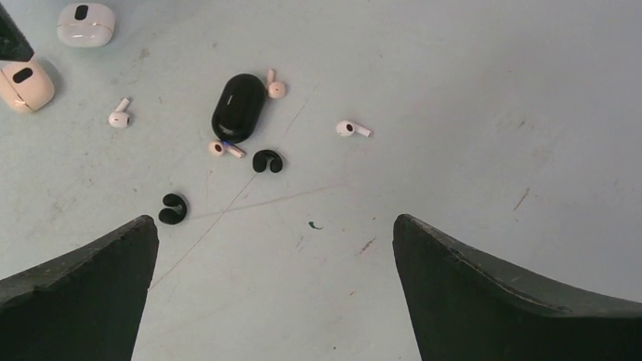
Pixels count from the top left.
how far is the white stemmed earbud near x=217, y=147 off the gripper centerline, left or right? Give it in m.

left: 0.050 meters

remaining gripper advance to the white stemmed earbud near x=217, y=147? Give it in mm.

about 165 millimeters

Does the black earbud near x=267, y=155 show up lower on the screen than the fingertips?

no

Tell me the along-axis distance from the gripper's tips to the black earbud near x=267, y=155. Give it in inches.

about 6.2 inches

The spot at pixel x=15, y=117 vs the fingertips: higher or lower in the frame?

higher

